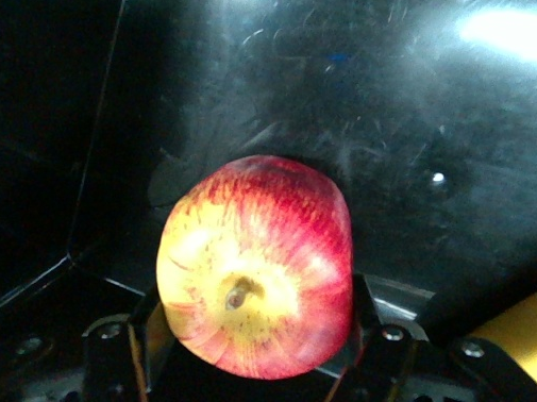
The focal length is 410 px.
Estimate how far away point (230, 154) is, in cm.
18.1
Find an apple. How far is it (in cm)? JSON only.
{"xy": [255, 252], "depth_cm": 11.9}
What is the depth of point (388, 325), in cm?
11.8
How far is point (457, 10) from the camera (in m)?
0.152
